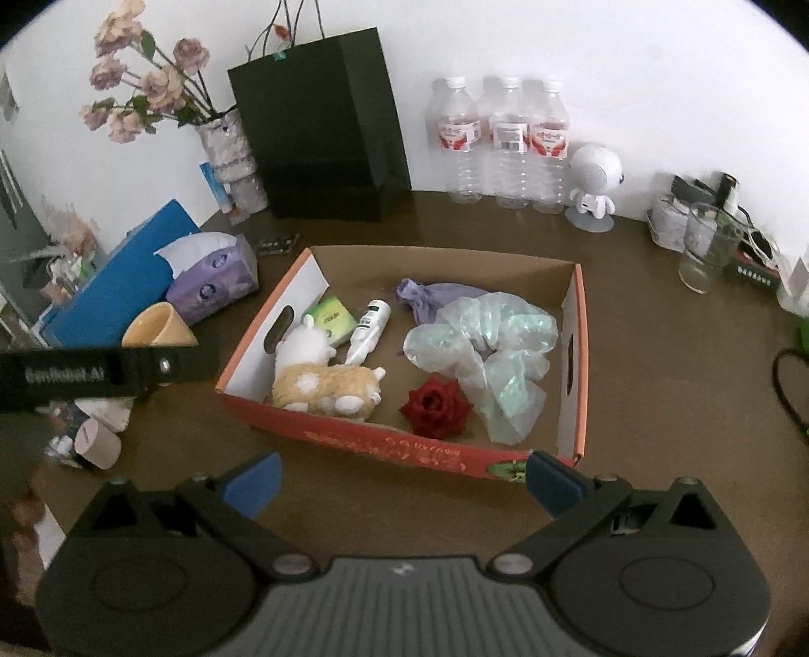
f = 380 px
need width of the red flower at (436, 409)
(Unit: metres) 0.053m
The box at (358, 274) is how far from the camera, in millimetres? 469mm
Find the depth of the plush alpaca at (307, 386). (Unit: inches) 13.2in
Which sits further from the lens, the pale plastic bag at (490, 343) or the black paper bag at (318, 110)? The black paper bag
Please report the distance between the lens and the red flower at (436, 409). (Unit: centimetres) 32.7cm
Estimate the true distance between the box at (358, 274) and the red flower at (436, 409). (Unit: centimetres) 22.7cm
